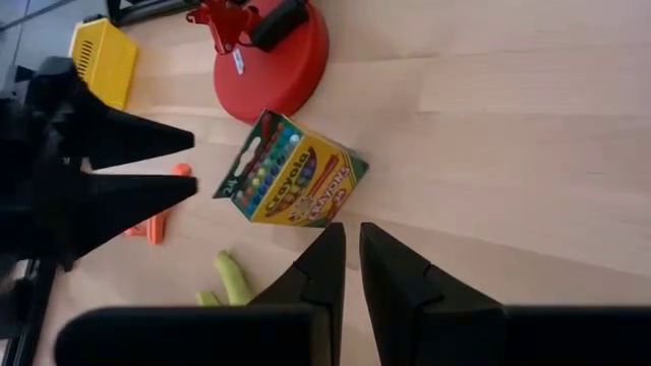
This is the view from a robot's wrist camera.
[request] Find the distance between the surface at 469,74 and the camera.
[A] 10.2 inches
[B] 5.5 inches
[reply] [A]
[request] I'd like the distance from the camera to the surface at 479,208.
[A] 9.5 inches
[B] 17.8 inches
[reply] [A]
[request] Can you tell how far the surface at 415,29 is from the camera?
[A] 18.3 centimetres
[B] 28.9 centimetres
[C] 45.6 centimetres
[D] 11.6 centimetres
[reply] [B]
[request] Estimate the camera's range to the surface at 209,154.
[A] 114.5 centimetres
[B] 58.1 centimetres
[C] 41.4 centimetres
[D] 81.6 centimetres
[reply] [C]
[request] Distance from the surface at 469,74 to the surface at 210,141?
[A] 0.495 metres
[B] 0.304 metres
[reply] [B]
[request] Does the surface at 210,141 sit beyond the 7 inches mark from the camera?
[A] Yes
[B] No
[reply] [A]
